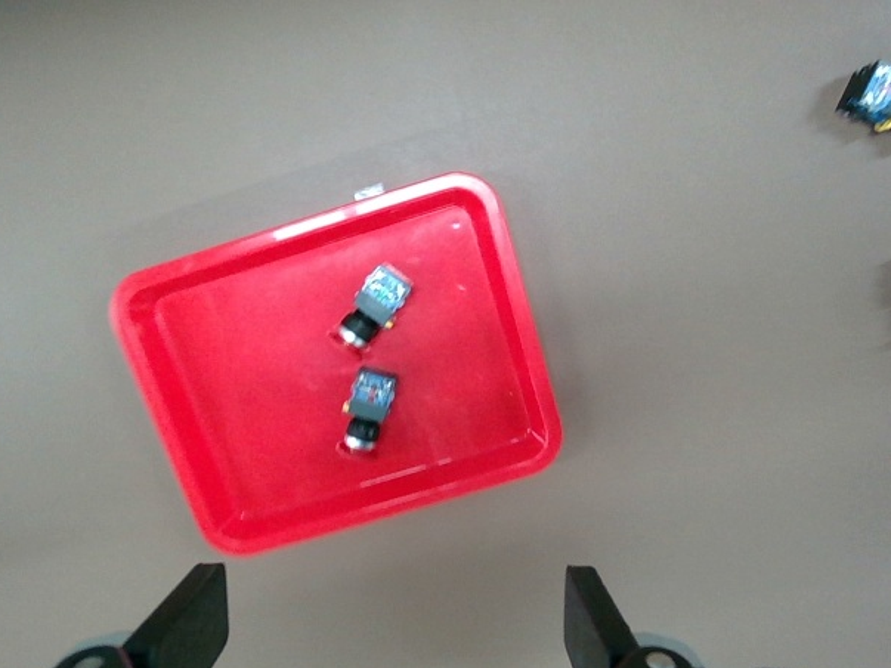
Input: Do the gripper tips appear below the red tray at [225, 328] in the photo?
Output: Yes.
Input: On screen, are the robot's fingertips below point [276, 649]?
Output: No.
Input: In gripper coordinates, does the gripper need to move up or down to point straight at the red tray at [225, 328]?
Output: Up.
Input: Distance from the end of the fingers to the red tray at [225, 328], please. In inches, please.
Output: 15.2 inches.
